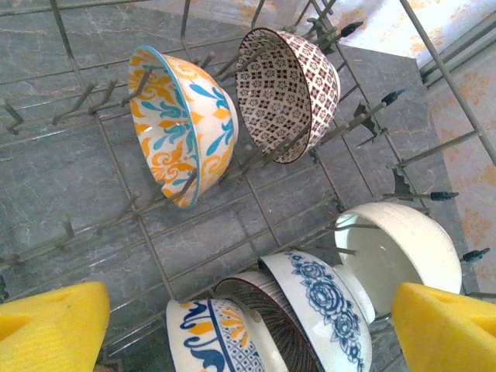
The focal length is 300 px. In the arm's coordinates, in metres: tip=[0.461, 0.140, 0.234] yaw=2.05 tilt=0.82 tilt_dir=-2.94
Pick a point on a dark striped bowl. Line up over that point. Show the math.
Dark striped bowl: pixel (260, 306)
Where the gripper would land: (187, 290)
Gap right in the image ≈ 0.043 m
Gap up in the image ≈ -0.011 m
Image right, in the arm's axes = (cos(yaw), sin(yaw)) = (cos(2.05), sin(2.05)) = (-0.461, 0.887)
Image up, in the arm's axes = (-sin(yaw), cos(yaw)) = (-0.887, -0.461)
Move = gap right × image right + gap up × image up = 0.043 × (-0.461, 0.887) + (-0.011) × (-0.887, -0.461) = (-0.010, 0.043) m
Target = tip + move = (0.461, 0.140) + (-0.010, 0.043) = (0.451, 0.183) m
Distance to move = √((-0.010)² + 0.043²) = 0.044 m
Lined up to begin with (within 0.02 m)? 0.044 ≥ 0.02, so no
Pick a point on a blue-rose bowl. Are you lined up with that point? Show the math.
Blue-rose bowl: pixel (322, 306)
Where the gripper would land: (187, 290)
Gap right in the image ≈ 0.072 m
Gap up in the image ≈ -0.009 m
Image right, in the arm's axes = (cos(yaw), sin(yaw)) = (cos(2.05), sin(2.05)) = (-0.461, 0.887)
Image up, in the arm's axes = (-sin(yaw), cos(yaw)) = (-0.887, -0.461)
Move = gap right × image right + gap up × image up = 0.072 × (-0.461, 0.887) + (-0.009) × (-0.887, -0.461) = (-0.025, 0.068) m
Target = tip + move = (0.461, 0.140) + (-0.025, 0.068) = (0.436, 0.208) m
Distance to move = √((-0.025)² + 0.068²) = 0.072 m
Lined up (within 0.02 m)? 0.072 ≥ 0.02, so no
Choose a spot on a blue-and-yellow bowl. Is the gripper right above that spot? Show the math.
Blue-and-yellow bowl: pixel (210, 337)
Where the gripper would land: (187, 290)
Gap right in the image ≈ 0.004 m
Gap up in the image ≈ -0.026 m
Image right, in the arm's axes = (cos(yaw), sin(yaw)) = (cos(2.05), sin(2.05)) = (-0.461, 0.887)
Image up, in the arm's axes = (-sin(yaw), cos(yaw)) = (-0.887, -0.461)
Move = gap right × image right + gap up × image up = 0.004 × (-0.461, 0.887) + (-0.026) × (-0.887, -0.461) = (0.021, 0.016) m
Target = tip + move = (0.461, 0.140) + (0.021, 0.016) = (0.482, 0.156) m
Distance to move = √(0.021² + 0.016²) = 0.026 m
Lined up (within 0.02 m)? 0.026 ≥ 0.02, so no
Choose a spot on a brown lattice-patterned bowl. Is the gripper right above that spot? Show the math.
Brown lattice-patterned bowl: pixel (287, 93)
Where the gripper would land: (187, 290)
Gap right in the image ≈ 0.083 m
Gap up in the image ≈ 0.192 m
Image right, in the arm's axes = (cos(yaw), sin(yaw)) = (cos(2.05), sin(2.05)) = (-0.461, 0.887)
Image up, in the arm's axes = (-sin(yaw), cos(yaw)) = (-0.887, -0.461)
Move = gap right × image right + gap up × image up = 0.083 × (-0.461, 0.887) + 0.192 × (-0.887, -0.461) = (-0.209, -0.015) m
Target = tip + move = (0.461, 0.140) + (-0.209, -0.015) = (0.252, 0.125) m
Distance to move = √((-0.209)² + (-0.015)²) = 0.210 m
Lined up (within 0.02 m)? 0.210 ≥ 0.02, so no
